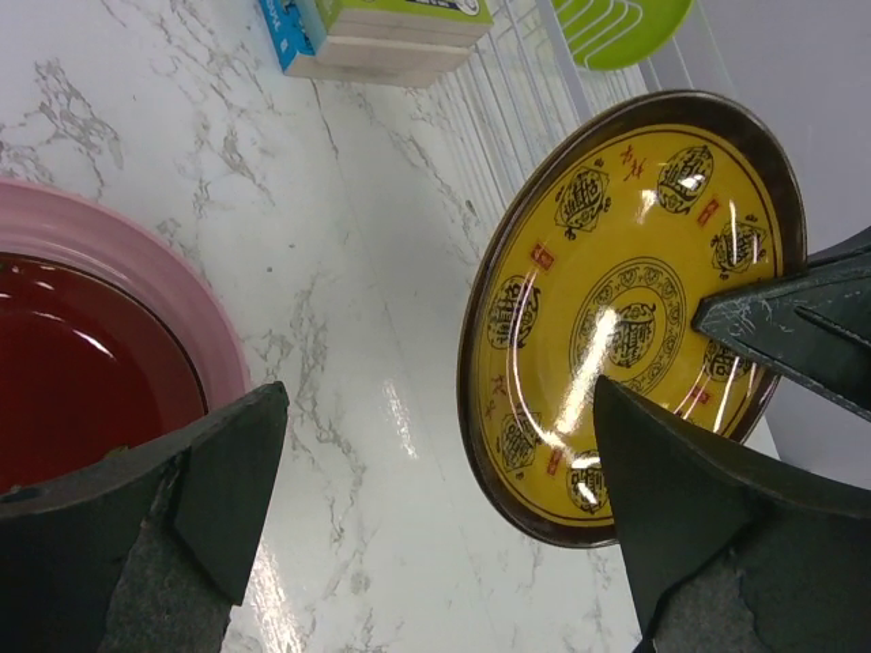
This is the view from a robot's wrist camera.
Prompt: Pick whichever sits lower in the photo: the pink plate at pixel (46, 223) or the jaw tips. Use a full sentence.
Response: In the photo, the jaw tips appear lower than the pink plate at pixel (46, 223).

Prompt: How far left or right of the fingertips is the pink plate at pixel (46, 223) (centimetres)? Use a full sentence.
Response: To line the gripper up with the pink plate at pixel (46, 223), it needs to move 17.5 cm left.

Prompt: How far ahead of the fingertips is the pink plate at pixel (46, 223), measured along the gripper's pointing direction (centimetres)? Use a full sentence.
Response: The forward distance from the fingertips along the gripper's pointing direction to the pink plate at pixel (46, 223) is 10.5 cm.

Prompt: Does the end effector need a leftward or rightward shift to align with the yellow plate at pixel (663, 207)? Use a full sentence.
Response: To reach the yellow plate at pixel (663, 207), the hand has to go right.

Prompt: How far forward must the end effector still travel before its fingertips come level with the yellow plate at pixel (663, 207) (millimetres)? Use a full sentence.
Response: The along-axis distance from the fingertips to the yellow plate at pixel (663, 207) works out to 64 mm.

